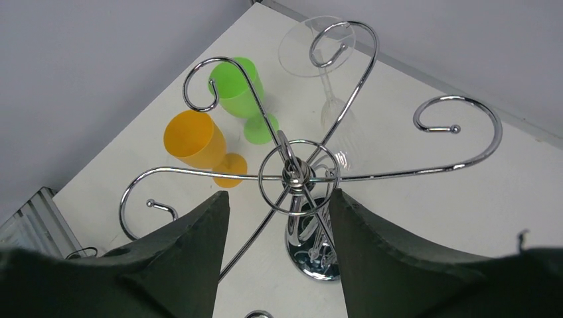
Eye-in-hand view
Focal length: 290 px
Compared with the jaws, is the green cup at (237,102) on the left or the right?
left
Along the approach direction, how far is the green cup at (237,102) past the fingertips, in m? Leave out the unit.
0.282
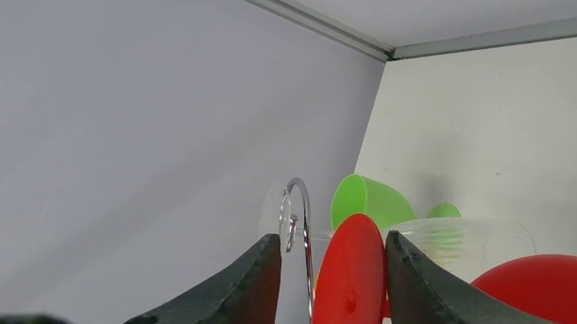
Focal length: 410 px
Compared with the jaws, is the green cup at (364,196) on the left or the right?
right
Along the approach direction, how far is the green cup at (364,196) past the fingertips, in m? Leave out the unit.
0.245
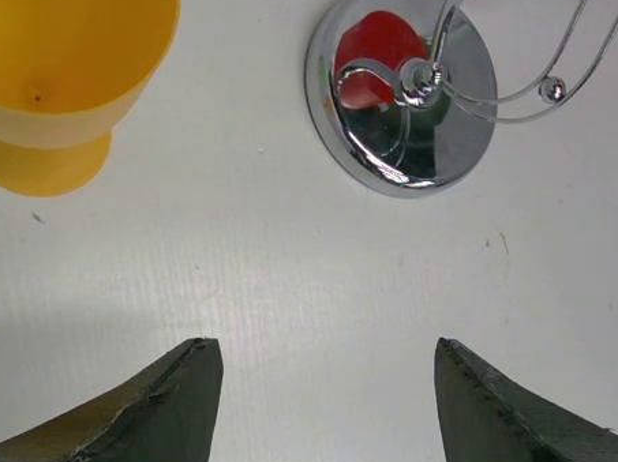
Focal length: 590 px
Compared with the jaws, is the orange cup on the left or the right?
left
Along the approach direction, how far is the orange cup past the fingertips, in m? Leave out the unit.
0.150
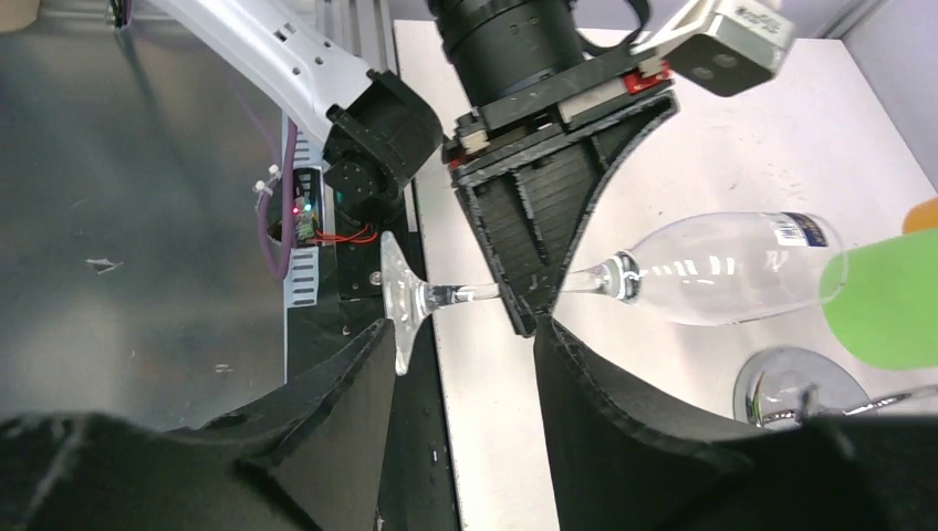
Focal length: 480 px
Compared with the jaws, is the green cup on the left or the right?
right
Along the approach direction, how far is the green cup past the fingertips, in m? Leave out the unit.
0.074
